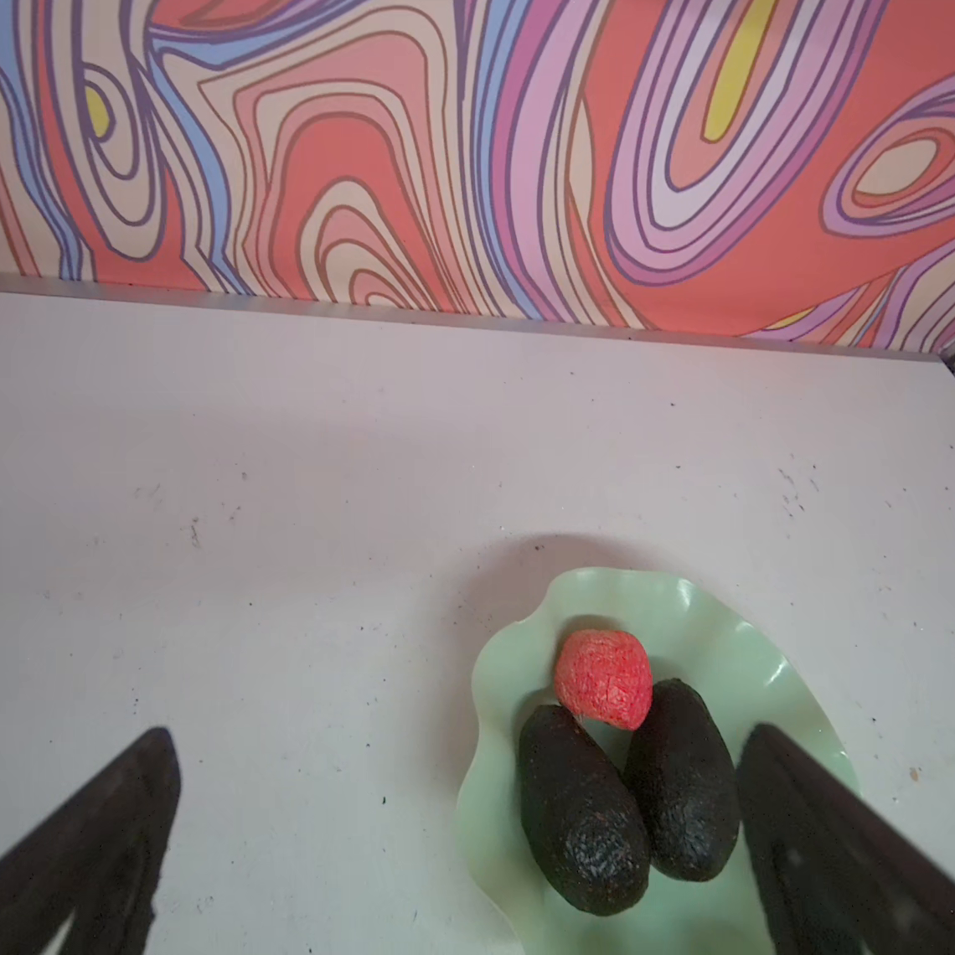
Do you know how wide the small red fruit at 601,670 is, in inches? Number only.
2.1
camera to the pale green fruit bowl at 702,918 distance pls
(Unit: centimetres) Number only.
30.9
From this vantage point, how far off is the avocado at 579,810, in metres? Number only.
0.279
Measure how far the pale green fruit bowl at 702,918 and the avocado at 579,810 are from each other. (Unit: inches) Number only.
4.3
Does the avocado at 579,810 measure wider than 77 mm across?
no
